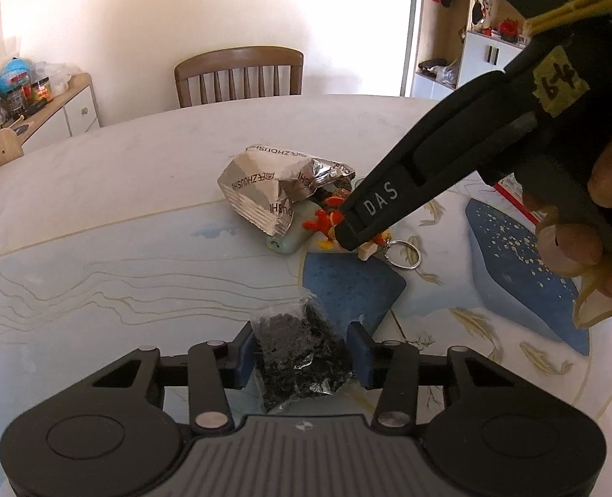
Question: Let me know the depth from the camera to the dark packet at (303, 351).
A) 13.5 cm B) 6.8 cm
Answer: A)

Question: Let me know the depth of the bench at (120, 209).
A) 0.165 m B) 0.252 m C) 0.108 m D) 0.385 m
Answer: B)

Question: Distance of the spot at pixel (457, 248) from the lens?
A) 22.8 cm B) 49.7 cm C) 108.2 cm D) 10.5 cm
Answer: A)

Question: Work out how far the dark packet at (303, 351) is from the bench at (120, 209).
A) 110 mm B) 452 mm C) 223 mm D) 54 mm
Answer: C)

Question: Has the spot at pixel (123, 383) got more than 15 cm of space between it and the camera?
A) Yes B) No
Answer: B)

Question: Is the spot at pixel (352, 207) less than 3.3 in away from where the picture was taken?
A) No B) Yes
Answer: A)

